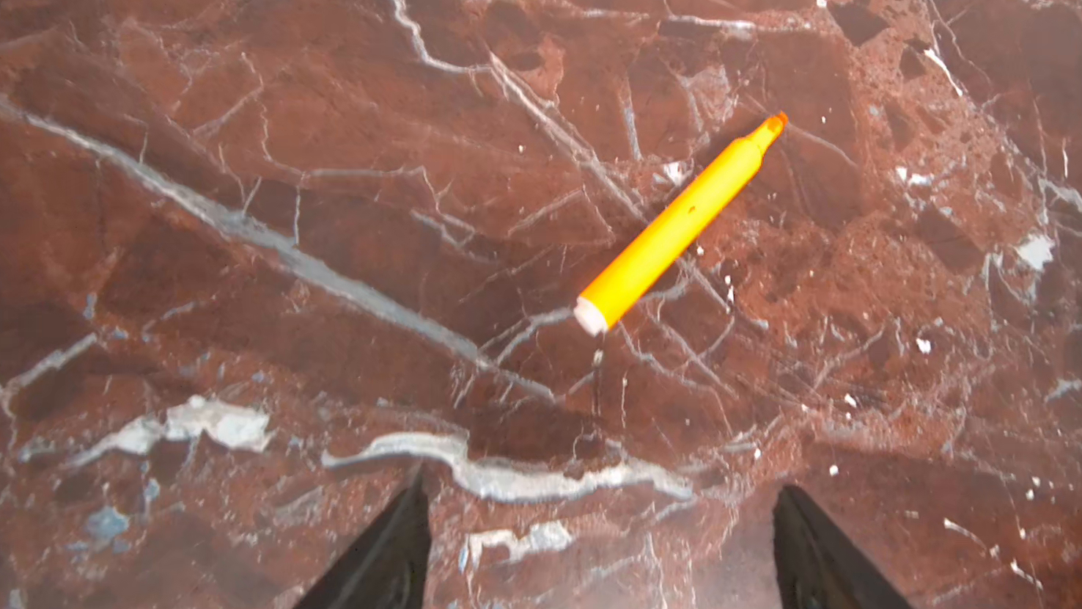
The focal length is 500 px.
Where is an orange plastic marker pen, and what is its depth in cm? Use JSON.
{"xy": [719, 183], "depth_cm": 19.9}
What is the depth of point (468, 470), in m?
0.169
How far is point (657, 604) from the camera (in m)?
0.167
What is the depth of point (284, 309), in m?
0.174
